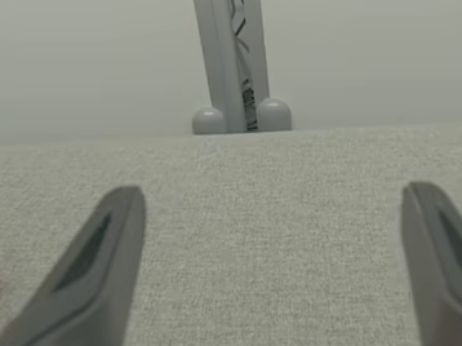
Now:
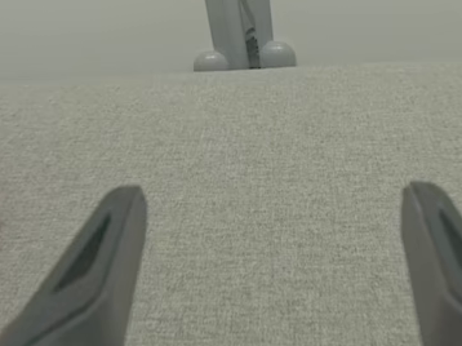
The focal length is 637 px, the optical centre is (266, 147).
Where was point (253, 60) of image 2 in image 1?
[250, 114]
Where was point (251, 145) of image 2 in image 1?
[248, 214]
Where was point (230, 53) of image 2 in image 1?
[227, 109]
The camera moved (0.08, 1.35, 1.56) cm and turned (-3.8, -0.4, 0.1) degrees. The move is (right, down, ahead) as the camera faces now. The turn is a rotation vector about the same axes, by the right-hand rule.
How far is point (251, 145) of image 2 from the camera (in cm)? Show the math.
Match in image 1: (248, 214)
Lens distortion: small
Corrected for the turn = (248, 214) rotated by (3.8, 0.4, -0.1) degrees = (253, 172)
Shift in y = 172 - 145 = 27 px
Pixels from centre = 172 - 147 = 25 px
Depth = (focal length * move down - pixels from centre * move ahead) / shift = (637 * 1.35 - 25 * 1.56) / 27 = (859.95 - 39) / 27 = 820.95 / 27 = 30.4 cm
